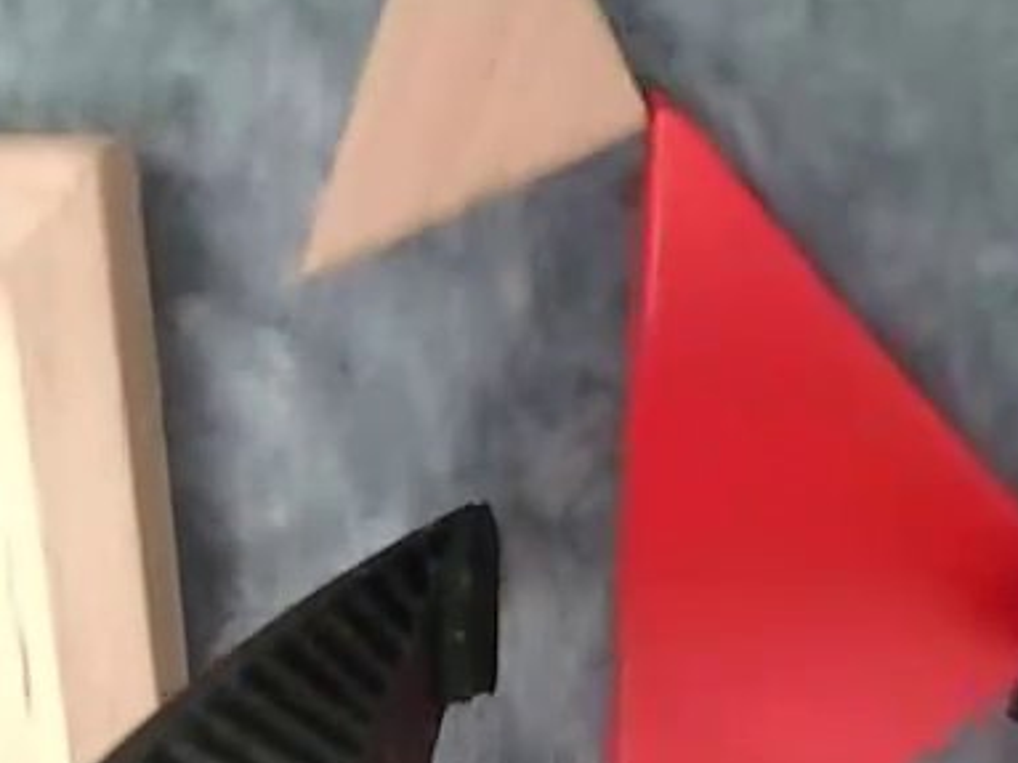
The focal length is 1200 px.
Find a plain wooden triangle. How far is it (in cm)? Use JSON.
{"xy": [477, 51], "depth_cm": 10.8}
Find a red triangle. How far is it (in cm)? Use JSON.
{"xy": [774, 541], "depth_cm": 11.8}
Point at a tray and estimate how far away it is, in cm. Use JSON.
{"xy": [102, 384], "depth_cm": 11.3}
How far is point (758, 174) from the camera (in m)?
0.116
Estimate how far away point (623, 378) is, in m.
0.121
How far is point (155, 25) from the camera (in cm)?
11.4
